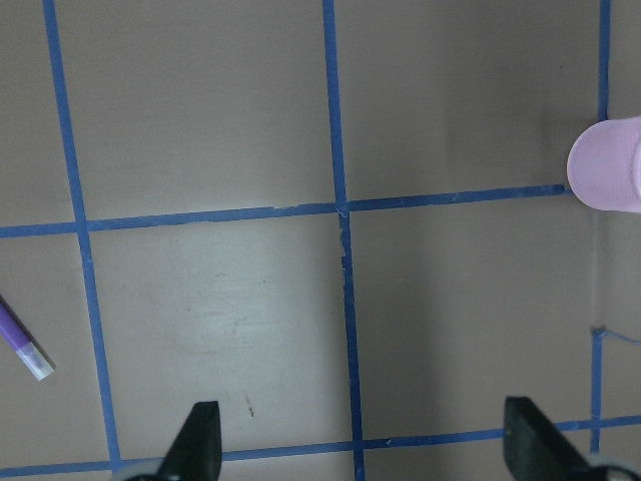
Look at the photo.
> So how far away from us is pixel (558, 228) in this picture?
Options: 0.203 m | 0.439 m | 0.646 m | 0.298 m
0.439 m
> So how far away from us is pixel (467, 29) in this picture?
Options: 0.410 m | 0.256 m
0.410 m
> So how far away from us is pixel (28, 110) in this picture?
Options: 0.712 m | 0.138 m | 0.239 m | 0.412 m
0.412 m
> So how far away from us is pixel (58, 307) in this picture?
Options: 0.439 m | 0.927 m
0.439 m
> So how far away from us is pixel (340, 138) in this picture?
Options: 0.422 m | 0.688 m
0.422 m
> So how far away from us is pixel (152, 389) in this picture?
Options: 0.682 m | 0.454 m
0.454 m
